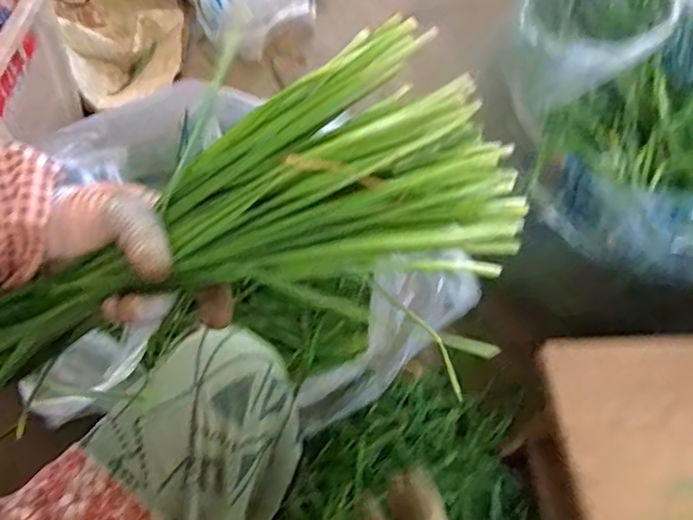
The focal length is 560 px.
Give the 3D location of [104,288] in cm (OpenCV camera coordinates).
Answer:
(-14.3, 1.7, 31.7)

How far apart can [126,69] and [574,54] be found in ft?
3.141

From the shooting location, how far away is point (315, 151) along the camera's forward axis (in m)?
0.304

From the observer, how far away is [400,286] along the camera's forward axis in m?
0.801

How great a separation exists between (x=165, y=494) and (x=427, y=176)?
31.2cm

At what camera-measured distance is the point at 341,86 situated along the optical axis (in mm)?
319

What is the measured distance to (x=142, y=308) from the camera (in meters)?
0.313

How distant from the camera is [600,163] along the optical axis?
0.689m

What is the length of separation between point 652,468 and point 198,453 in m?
0.417

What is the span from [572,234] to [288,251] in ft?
1.974

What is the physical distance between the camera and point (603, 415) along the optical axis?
0.560 metres

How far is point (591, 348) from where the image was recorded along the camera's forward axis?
599mm

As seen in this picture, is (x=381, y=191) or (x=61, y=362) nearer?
(x=381, y=191)

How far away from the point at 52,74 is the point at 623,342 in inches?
38.39

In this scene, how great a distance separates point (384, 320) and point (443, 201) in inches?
19.09

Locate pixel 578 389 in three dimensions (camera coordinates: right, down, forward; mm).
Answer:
(226, 129, 571)

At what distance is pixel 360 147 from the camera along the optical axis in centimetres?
30.2

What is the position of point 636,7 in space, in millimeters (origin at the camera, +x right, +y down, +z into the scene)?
(384, -338, 783)

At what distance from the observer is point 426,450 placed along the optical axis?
0.826 meters
